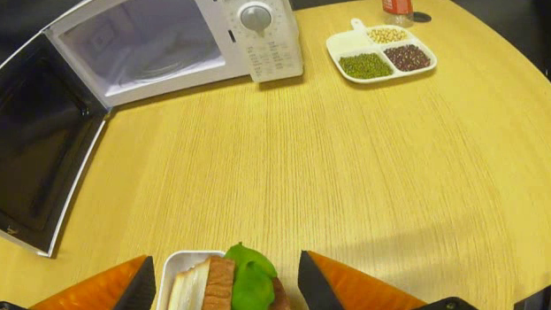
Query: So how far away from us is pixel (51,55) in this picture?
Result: 0.363 metres
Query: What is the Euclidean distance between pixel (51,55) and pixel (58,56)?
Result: 0.015 metres
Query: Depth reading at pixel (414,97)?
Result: 0.358 metres
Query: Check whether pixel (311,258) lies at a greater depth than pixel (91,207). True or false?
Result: false
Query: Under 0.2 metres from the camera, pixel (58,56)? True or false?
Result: false
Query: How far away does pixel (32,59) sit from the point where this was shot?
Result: 0.321 metres
